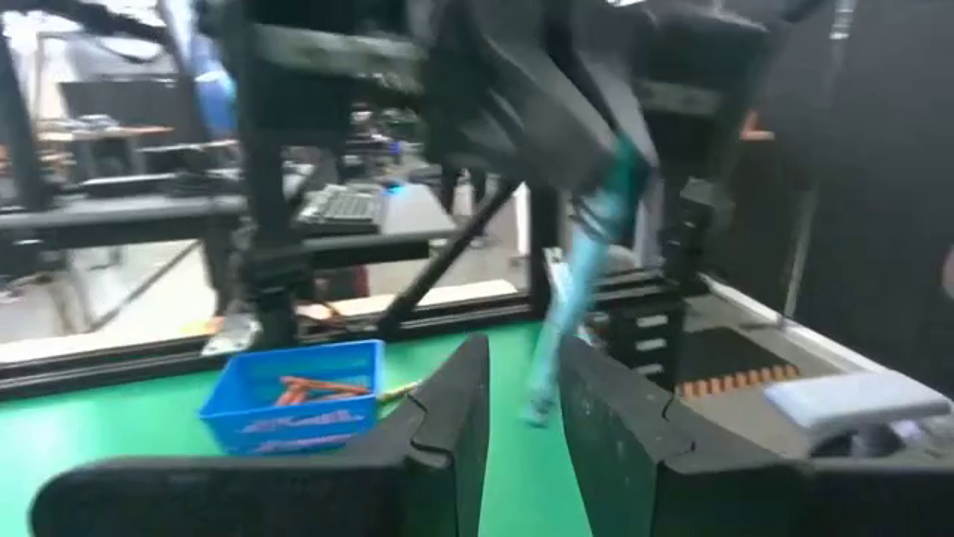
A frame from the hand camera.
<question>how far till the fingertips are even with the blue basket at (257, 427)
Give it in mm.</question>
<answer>246 mm.</answer>
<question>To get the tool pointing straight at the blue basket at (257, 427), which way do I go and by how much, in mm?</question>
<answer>Left by 204 mm; down by 210 mm.</answer>
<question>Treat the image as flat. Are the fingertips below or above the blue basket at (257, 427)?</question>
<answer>Above.</answer>
